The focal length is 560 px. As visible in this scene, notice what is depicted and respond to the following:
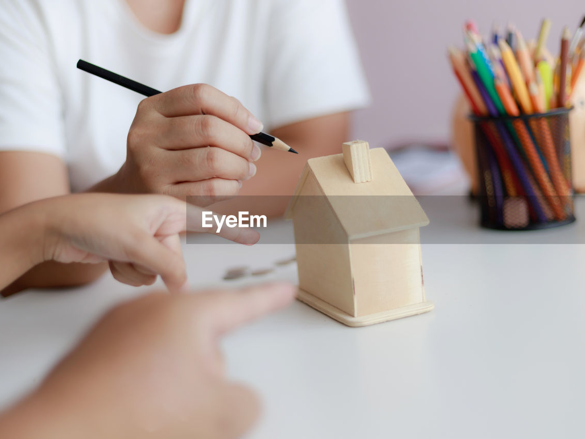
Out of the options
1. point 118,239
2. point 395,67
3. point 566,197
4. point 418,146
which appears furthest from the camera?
point 395,67

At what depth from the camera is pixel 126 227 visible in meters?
0.35

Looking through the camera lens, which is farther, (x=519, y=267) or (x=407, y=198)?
(x=519, y=267)

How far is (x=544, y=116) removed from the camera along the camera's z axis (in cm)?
53

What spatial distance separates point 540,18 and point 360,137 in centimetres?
47

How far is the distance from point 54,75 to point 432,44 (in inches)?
32.8

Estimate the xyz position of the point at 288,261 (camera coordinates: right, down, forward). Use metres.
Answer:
(0.00, 0.04, 0.53)

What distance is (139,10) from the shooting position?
812mm

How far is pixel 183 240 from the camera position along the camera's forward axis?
2.12 ft

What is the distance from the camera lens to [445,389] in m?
0.29

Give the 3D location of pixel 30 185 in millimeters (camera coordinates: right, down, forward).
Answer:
(-296, -38, 633)

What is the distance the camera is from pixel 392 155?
1.02 metres

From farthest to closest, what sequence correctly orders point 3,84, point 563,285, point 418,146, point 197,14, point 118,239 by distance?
point 418,146
point 197,14
point 3,84
point 563,285
point 118,239

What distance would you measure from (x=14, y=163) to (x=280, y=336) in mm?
449

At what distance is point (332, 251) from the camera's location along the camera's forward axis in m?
0.38

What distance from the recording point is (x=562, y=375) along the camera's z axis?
0.96 feet

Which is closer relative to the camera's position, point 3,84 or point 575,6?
point 3,84

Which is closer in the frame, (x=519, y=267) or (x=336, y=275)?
(x=336, y=275)

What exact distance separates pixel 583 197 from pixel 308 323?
45cm

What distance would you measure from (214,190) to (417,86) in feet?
3.18

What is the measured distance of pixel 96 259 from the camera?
15.7 inches

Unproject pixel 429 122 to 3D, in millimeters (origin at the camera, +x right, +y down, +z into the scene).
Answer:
(318, -225, 1317)
